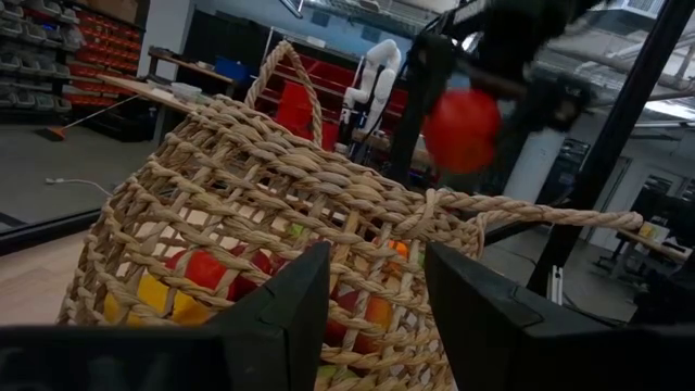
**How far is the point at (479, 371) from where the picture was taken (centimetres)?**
7.4cm.

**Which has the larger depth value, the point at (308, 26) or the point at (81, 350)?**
The point at (308, 26).

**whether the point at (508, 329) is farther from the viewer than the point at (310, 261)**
No.

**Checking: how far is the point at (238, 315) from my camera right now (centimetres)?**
6.2cm.

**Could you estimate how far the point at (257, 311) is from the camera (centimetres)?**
6.4cm.

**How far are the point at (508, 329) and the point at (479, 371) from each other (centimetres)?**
1.7cm.

